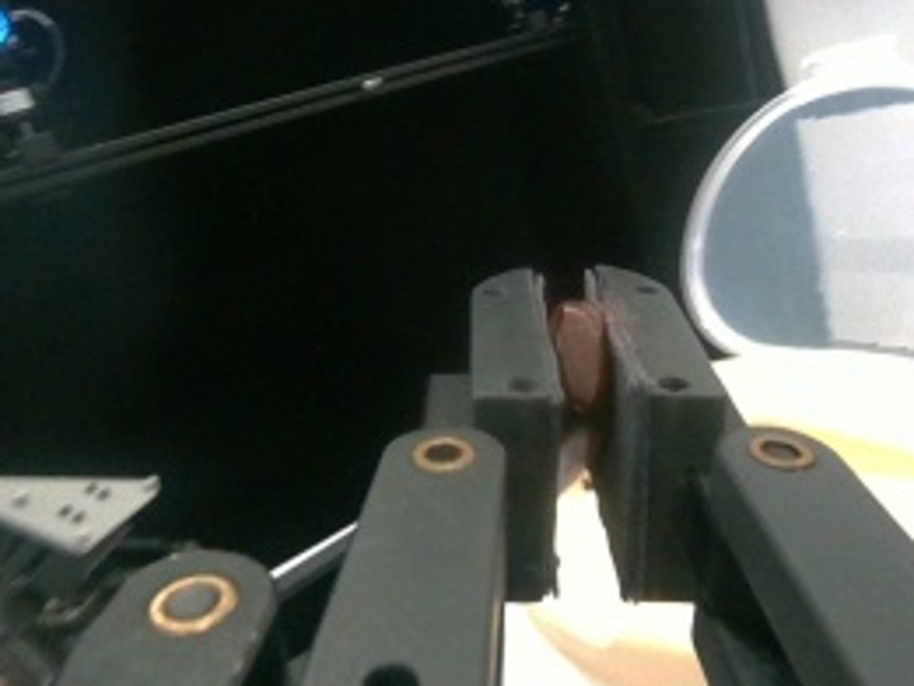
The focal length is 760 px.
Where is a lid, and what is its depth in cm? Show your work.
Position in the image: (870, 239)
Edges: (863, 348), (885, 65)
Size in pixels = √((885 - 863)² + (348 - 65)²) = 284 px
Physical size ≈ 11.9 cm
Depth = focal length · physical size / size in pixels = 760 · 11.9 / 284 = 31.8 cm
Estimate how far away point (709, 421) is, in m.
0.078
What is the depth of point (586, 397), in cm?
9.4
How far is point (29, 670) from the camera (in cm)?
34.7
